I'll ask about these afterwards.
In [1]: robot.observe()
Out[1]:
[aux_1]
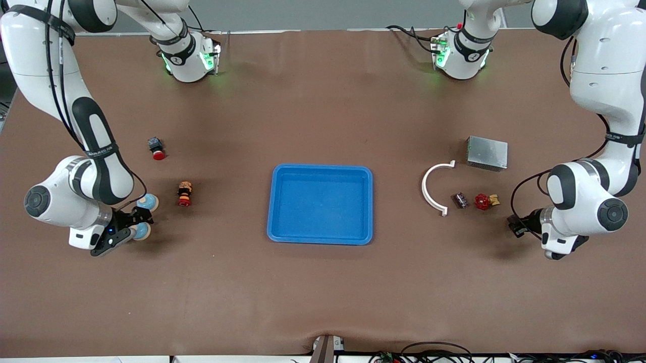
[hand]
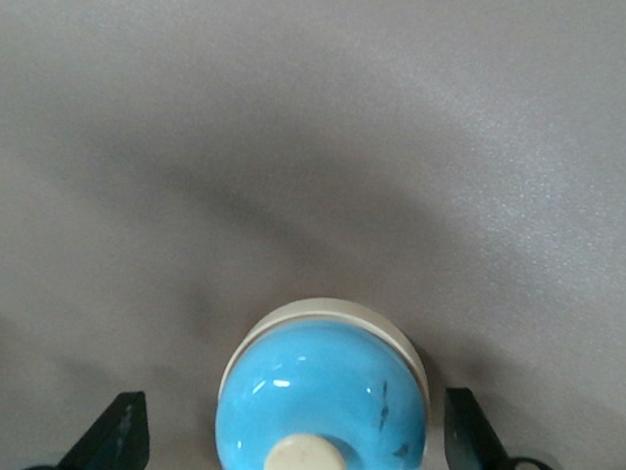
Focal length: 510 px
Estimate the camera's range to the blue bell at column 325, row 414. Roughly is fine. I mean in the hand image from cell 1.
Maybe 12 centimetres.
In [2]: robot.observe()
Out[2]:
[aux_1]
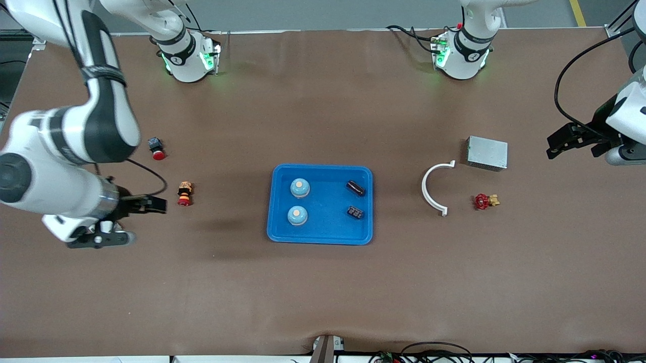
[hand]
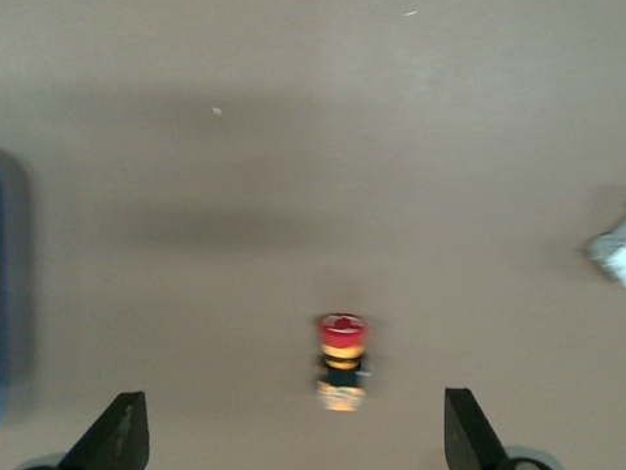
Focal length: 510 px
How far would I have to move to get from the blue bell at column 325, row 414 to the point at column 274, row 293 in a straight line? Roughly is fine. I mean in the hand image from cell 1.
That's roughly 5 centimetres.
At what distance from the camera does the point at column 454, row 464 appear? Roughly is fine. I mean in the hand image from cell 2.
Maybe 14 centimetres.
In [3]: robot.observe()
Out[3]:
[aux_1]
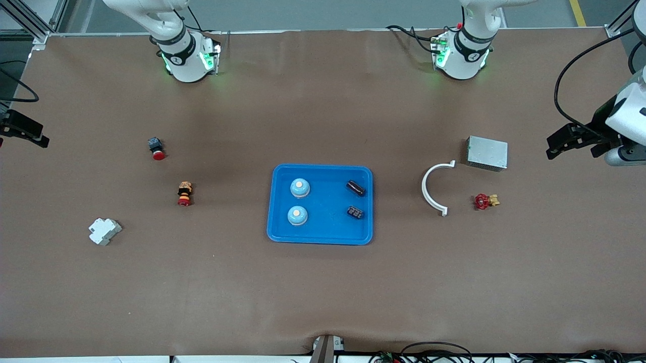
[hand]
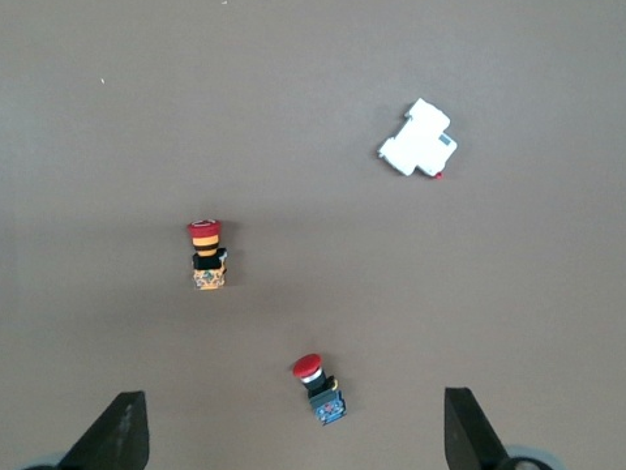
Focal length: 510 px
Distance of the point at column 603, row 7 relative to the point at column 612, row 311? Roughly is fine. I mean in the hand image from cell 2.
Somewhere around 25 centimetres.
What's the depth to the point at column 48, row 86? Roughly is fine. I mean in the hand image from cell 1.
16 centimetres.
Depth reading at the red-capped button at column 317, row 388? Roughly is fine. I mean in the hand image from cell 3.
Estimated at 61 centimetres.
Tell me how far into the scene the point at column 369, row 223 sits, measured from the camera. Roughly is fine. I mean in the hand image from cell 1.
15 centimetres.
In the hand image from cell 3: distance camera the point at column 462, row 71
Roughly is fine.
I'd say 57 centimetres.
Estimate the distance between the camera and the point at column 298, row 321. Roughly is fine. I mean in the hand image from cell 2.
It's about 45 centimetres away.
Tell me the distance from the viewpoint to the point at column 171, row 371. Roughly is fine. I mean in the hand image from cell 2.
It's roughly 47 centimetres from the lens.
